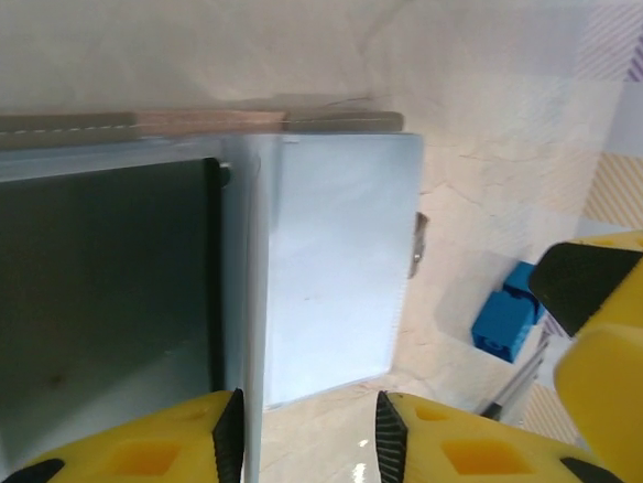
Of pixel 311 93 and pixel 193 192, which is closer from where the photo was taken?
pixel 193 192

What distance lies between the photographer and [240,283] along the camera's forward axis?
0.404ft

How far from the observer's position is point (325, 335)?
0.482 ft

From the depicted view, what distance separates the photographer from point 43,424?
0.09 meters

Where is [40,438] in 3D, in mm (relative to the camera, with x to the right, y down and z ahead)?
(-64, 45, 94)

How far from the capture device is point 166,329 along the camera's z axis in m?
0.11

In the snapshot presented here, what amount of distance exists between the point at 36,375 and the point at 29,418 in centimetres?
1.0

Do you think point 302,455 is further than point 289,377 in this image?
Yes

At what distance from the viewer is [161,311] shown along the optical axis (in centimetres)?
11.1

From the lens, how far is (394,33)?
6.09 inches

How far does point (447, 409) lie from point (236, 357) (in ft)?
0.24

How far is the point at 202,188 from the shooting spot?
11.0 centimetres

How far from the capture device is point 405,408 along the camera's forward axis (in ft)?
0.26

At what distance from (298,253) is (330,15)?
0.07 metres

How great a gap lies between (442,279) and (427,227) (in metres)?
0.05

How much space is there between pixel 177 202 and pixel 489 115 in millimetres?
192

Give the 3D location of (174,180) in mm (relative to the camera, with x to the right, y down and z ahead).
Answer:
(-36, -15, 104)

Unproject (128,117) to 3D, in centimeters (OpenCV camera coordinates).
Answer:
(-4.2, -2.7, 9.3)

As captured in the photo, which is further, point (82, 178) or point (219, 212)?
point (219, 212)

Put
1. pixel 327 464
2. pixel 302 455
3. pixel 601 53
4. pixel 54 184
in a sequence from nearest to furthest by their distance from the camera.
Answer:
pixel 54 184
pixel 302 455
pixel 327 464
pixel 601 53

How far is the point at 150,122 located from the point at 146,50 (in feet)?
0.05

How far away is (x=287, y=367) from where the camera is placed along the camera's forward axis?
14.2cm

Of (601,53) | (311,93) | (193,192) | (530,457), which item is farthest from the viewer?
(601,53)
